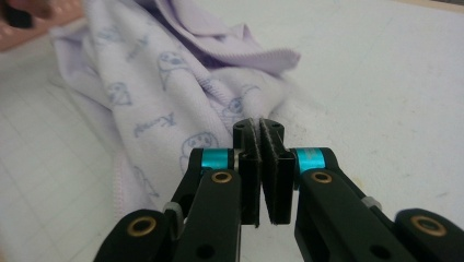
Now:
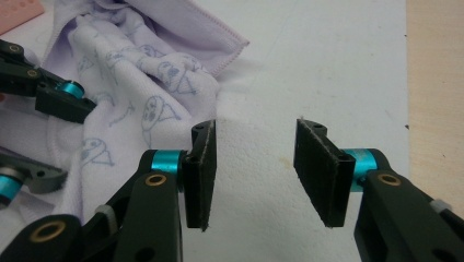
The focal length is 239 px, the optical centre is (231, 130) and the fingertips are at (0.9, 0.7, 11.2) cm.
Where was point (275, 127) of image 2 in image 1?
[352, 147]
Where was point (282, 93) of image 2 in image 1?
[363, 116]
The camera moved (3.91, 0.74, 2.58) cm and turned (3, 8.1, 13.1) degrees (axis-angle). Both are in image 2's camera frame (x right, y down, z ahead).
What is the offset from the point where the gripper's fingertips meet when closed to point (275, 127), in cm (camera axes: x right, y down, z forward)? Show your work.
Same point in image 1: (352, 147)
Lens distortion: small
Without the rotation = (352, 147) rotated by (-3, -8.1, -13.1) degrees = (315, 136)
Disparity in x = 315 - 275 = 40 px
Pixels from centre = 315 - 231 = 84 px
Depth = (focal length * move right - pixels from centre * move ahead) / disparity = (239 * 3.91 - 84 * 2.58) / 40 = (934.49 - 216.72) / 40 = 717.77 / 40 = 17.9 cm
Right of the camera = (x - centre x) * depth / focal length = (275 - 231) * 17.9 / 239 = 3.3 cm
Down from the camera = (y - centre y) * depth / focal length = (127 - 130) * 17.9 / 239 = -0.2 cm
Offset = (right, down, depth) - fingertips = (3.3, -0.2, 17.9) - (0.9, 0.7, 11.2) = (2.4, -0.9, 6.7) cm
Is that point where the fingertips would close? no
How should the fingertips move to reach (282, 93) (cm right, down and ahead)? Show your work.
Same point in image 1: (363, 116)
Lens distortion: small
Without the rotation = (363, 116) rotated by (-3, -8.1, -13.1) degrees = (317, 105)
Disparity in x = 317 - 282 = 35 px
Pixels from centre = 317 - 231 = 86 px
Depth = (focal length * move right - pixels from centre * move ahead) / disparity = (239 * 3.91 - 86 * 2.58) / 35 = (934.49 - 221.88) / 35 = 712.61 / 35 = 20.4 cm
Right of the camera = (x - centre x) * depth / focal length = (282 - 231) * 20.4 / 239 = 4.4 cm
Down from the camera = (y - centre y) * depth / focal length = (93 - 130) * 20.4 / 239 = -3.2 cm
Offset = (right, down, depth) - fingertips = (4.4, -3.2, 20.4) - (0.9, 0.7, 11.2) = (3.5, -3.9, 9.2) cm
Is that point where the fingertips would close? no
